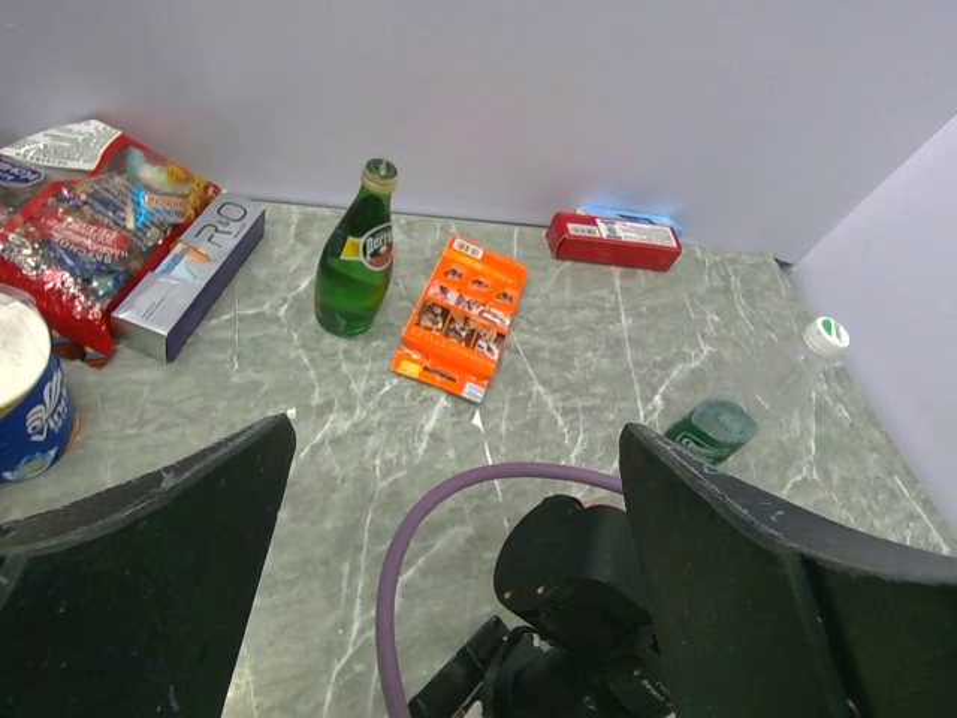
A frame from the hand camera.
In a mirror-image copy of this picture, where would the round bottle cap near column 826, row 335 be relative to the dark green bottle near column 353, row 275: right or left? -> left
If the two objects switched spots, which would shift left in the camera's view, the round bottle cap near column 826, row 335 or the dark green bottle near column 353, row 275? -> the round bottle cap
